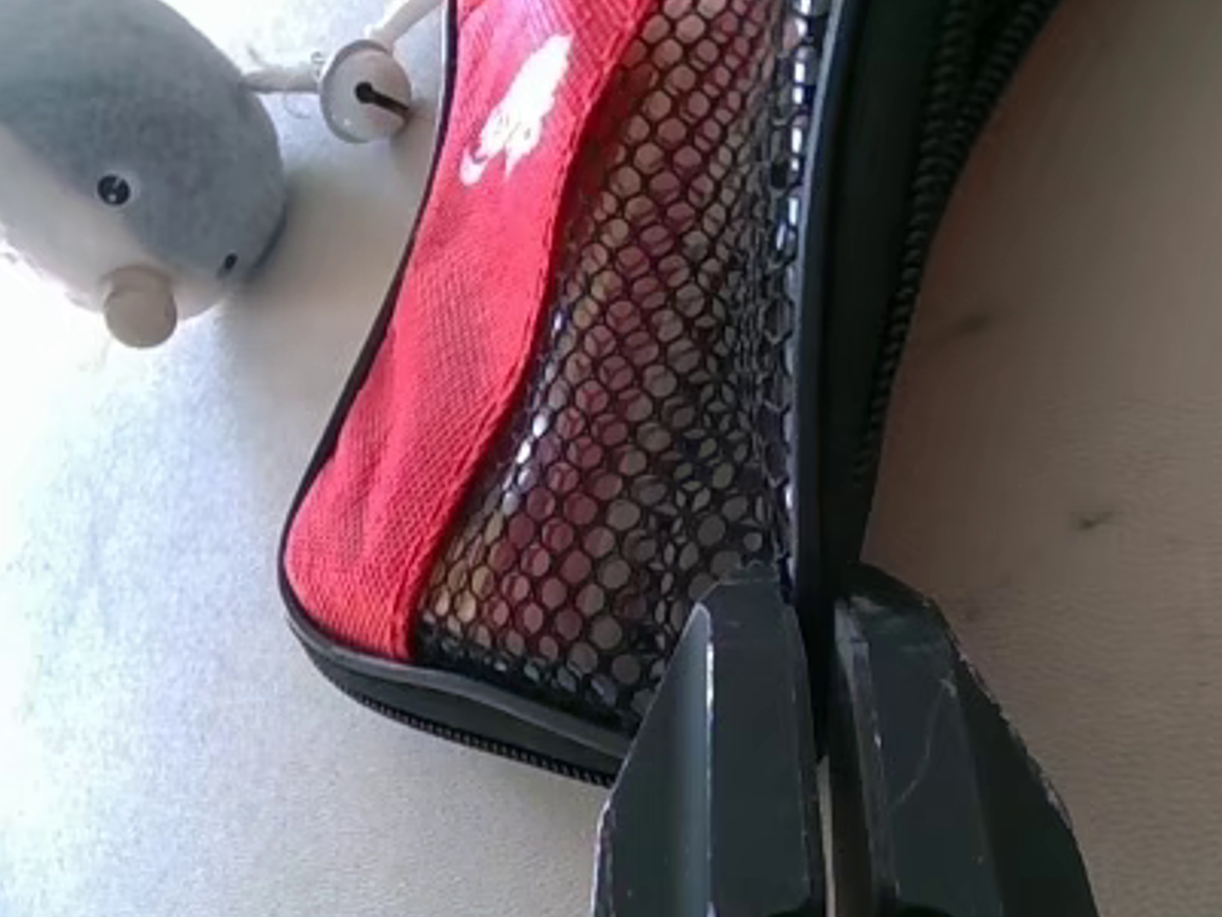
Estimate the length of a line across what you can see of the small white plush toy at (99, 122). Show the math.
Physical size: about 6.3 cm
Opposite edges: (2, 249), (180, 17)
Size in the image = sqrt((180 - 2)^2 + (249 - 17)^2) = 292 px
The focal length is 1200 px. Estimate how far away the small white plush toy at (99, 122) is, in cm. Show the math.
Depth = focal length * physical size / size in the image = 1200 * 6.3 / 292 = 25.9 cm
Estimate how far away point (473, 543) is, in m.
0.14
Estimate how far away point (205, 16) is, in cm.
39.3
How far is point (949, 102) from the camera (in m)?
0.12
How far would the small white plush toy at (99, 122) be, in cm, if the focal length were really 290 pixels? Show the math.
Depth = focal length * physical size / size in the image = 290 * 6.3 / 292 = 6.3 cm
